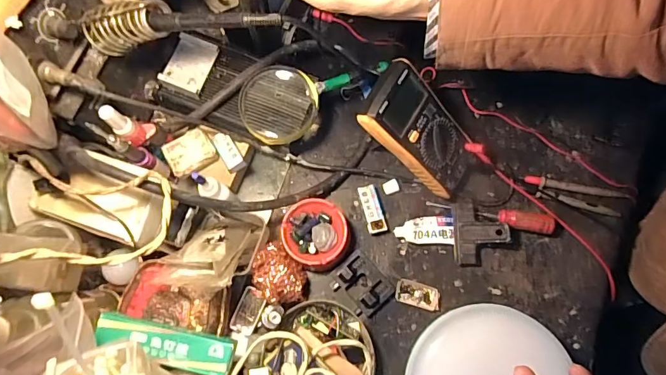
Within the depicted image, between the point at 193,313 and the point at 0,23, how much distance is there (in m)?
0.323

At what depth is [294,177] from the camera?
22.57 inches

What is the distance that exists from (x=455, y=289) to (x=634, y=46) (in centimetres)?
32.0

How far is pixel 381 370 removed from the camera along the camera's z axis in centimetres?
51.6

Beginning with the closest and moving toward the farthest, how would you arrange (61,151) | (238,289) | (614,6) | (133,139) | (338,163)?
(614,6) → (61,151) → (133,139) → (238,289) → (338,163)

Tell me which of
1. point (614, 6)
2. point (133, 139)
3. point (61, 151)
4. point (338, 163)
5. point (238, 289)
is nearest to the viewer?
point (614, 6)

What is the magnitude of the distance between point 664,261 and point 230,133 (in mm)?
536

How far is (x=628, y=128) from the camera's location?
0.572 meters

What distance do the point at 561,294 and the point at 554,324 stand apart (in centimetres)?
3.7

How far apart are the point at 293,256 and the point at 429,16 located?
0.983 ft

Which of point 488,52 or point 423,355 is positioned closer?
point 488,52

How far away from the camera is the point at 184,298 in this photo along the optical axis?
47.7 centimetres

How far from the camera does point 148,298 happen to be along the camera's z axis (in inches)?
18.74

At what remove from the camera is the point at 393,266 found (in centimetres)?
54.2

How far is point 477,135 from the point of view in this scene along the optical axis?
23.04 inches

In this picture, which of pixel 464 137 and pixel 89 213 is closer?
pixel 89 213

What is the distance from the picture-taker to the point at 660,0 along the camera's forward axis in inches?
12.49

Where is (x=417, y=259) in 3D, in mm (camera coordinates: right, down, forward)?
(107, 91, 545)

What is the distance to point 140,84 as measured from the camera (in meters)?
0.533

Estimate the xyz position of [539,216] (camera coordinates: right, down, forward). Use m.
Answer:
(0.256, 0.037, 0.535)

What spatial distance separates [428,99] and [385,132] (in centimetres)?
7.3

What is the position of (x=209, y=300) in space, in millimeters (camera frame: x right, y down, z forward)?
(-137, 125, 475)

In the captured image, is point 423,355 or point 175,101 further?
point 175,101
